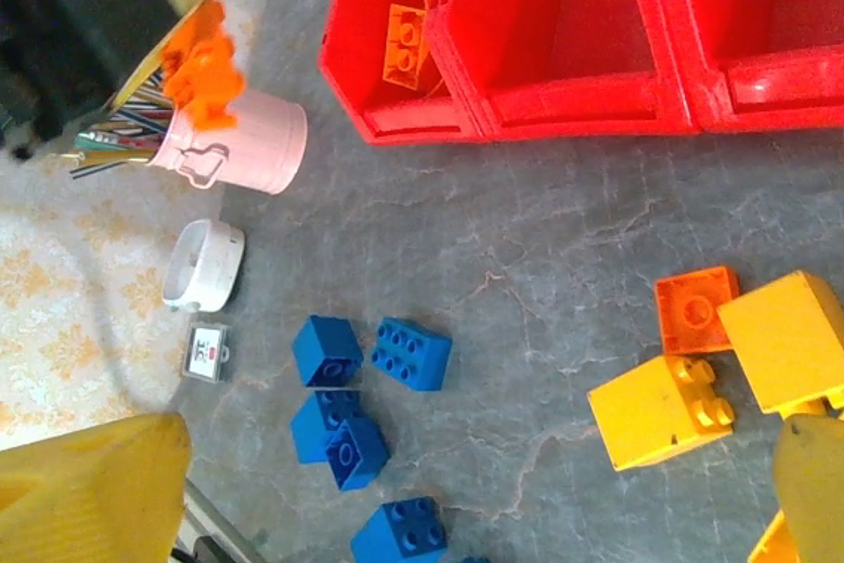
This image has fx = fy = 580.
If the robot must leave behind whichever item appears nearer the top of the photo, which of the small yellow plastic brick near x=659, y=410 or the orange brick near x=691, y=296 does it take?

The small yellow plastic brick

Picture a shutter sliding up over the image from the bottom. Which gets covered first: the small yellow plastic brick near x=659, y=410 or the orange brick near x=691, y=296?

The small yellow plastic brick

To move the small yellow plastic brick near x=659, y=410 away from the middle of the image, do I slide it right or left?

Right

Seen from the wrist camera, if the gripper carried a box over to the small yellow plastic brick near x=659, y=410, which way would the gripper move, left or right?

Right

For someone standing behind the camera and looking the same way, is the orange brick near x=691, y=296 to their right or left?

Right

